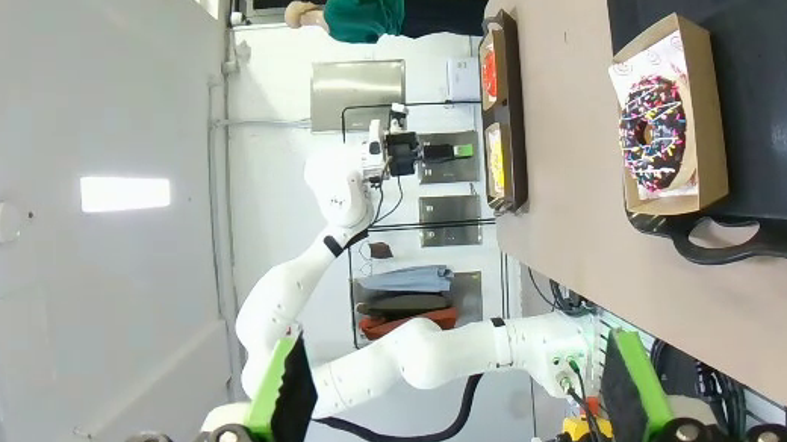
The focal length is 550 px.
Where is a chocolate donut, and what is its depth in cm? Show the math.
Position in the image: (653, 112)
Edges: (653, 77), (653, 191)
Span in the image = 191 - 77 = 114 px
Real span: about 8.9 cm
Distance = focal length * real span / span in the image = 550 * 8.9 / 114 = 42.9 cm
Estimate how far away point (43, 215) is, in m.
1.849
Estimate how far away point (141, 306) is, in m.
2.650
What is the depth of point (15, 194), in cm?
166.6
